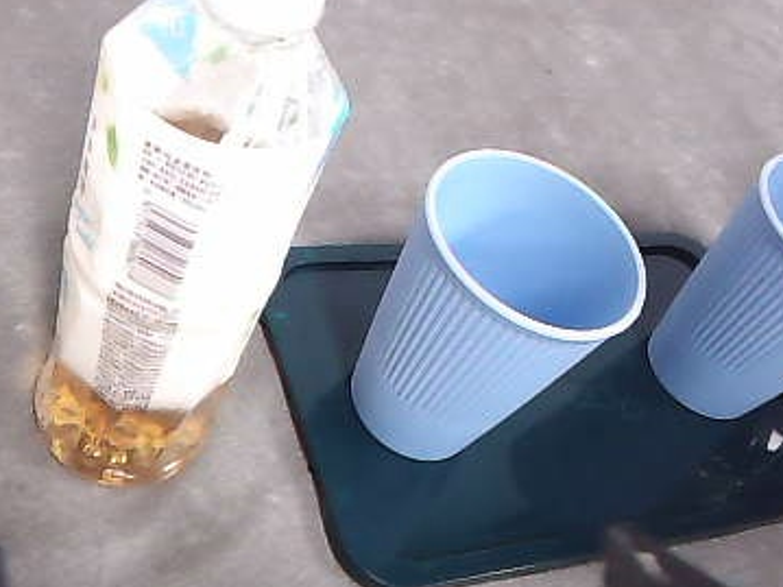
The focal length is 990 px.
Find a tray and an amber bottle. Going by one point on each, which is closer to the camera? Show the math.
Tray: pixel (552, 496), depth: about 40.7 cm
Amber bottle: pixel (186, 247), depth: about 25.4 cm
Comparison: 25.4 < 40.7
Closer: amber bottle
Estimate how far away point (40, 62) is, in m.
0.47
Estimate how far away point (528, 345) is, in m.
0.32
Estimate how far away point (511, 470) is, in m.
0.41
